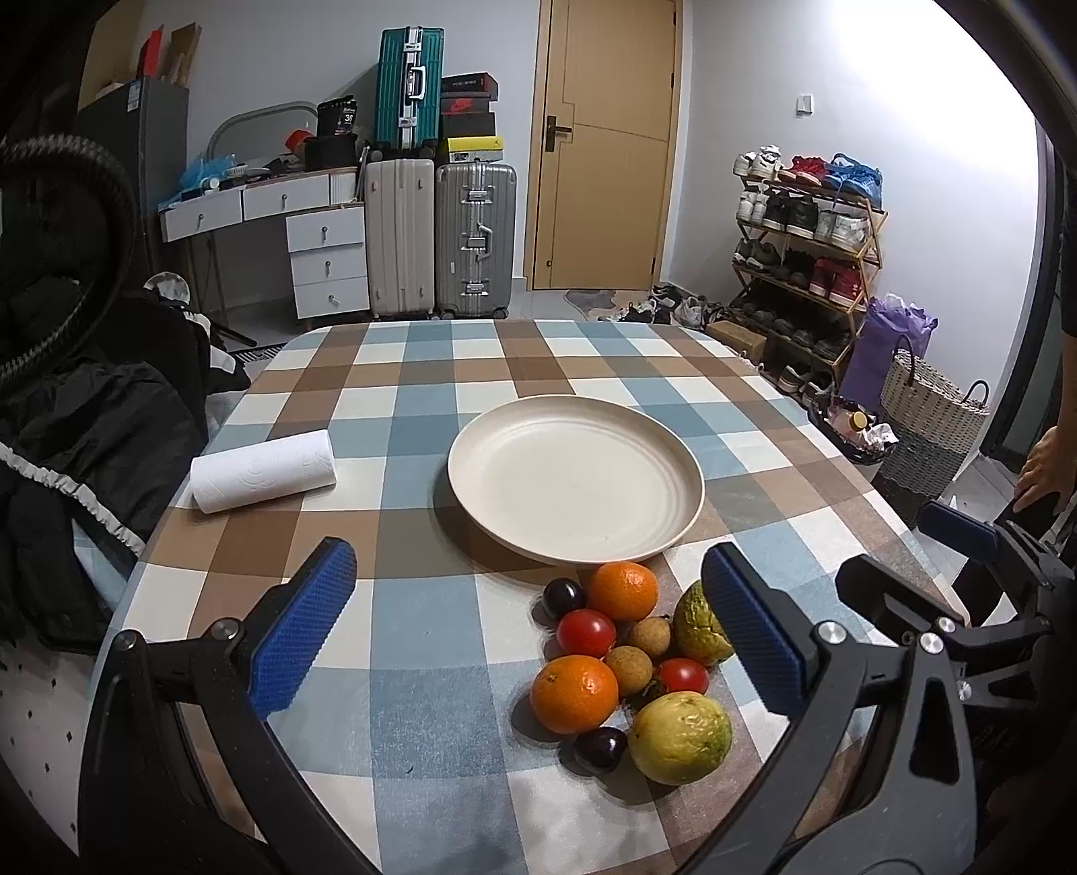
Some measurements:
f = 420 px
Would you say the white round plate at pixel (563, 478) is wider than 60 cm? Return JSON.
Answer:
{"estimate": false}
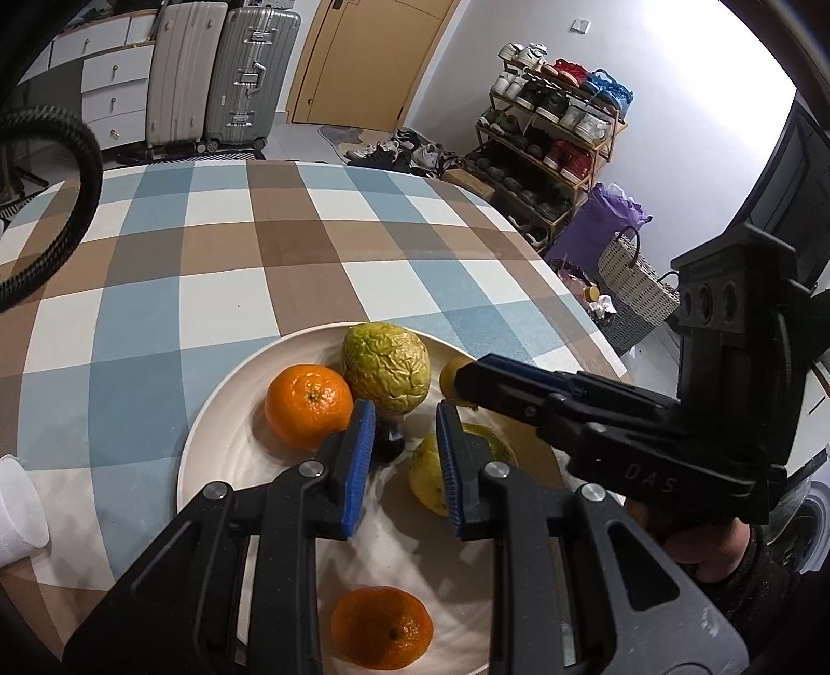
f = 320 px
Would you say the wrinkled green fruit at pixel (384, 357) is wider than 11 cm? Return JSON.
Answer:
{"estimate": false}
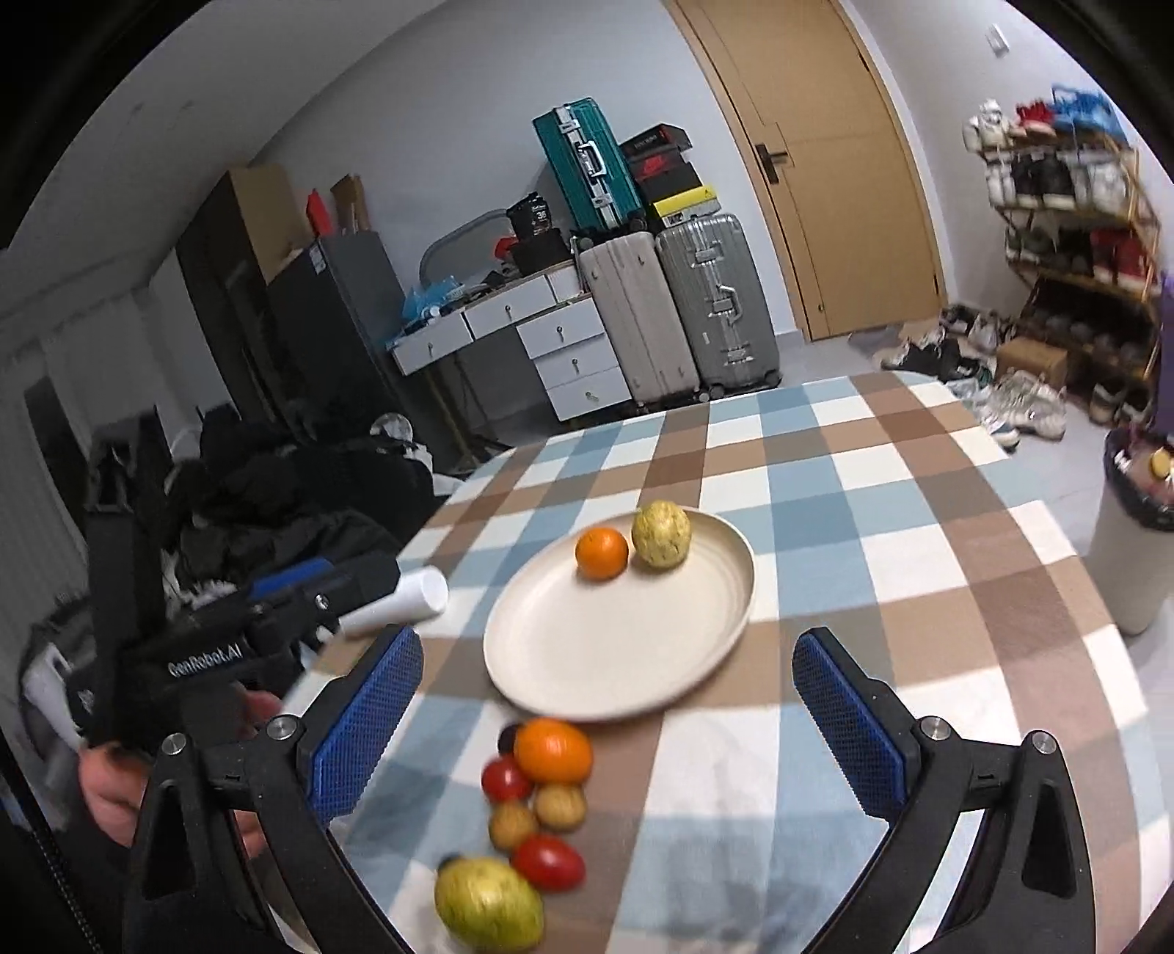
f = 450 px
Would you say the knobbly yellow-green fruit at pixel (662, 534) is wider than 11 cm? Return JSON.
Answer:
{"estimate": false}
